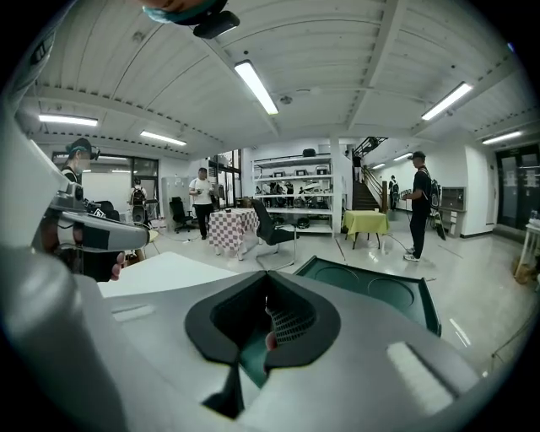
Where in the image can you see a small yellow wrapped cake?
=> Not in this picture.
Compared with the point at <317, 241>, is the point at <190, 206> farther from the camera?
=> Yes.
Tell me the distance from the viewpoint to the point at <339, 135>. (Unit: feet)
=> 9.3 feet.
